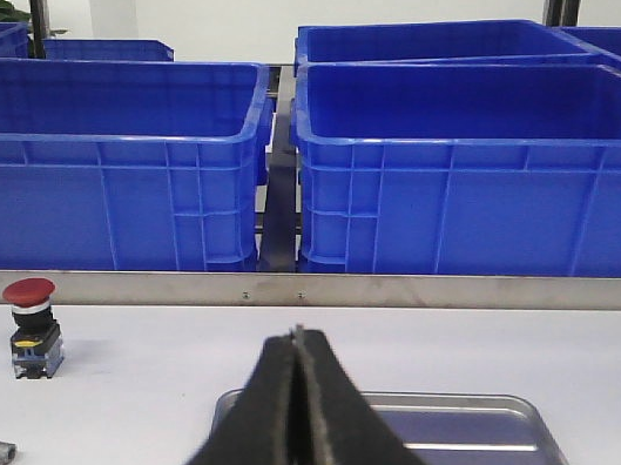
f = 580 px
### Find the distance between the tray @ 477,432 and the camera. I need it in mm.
Around 418 mm.

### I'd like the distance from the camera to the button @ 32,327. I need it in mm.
Around 458 mm.

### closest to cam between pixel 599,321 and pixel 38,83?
Pixel 599,321.

